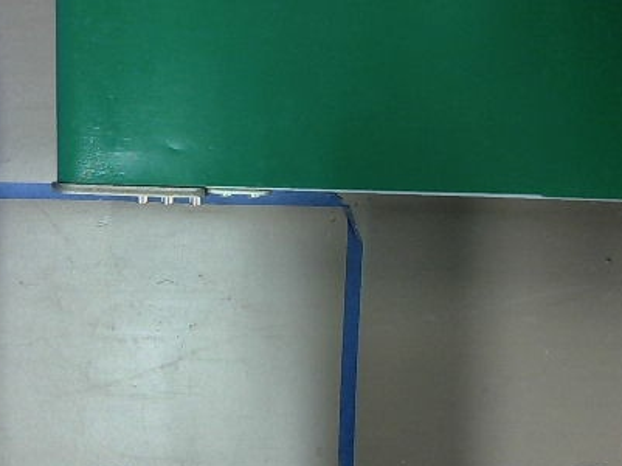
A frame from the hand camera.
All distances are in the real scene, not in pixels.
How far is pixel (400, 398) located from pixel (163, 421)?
About 15.4 centimetres, straight-line.
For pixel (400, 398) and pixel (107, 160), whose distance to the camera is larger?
Pixel (400, 398) is further.
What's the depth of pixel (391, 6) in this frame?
I'd estimate 36.8 centimetres.
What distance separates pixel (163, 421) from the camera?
Somewhere near 46.5 centimetres.
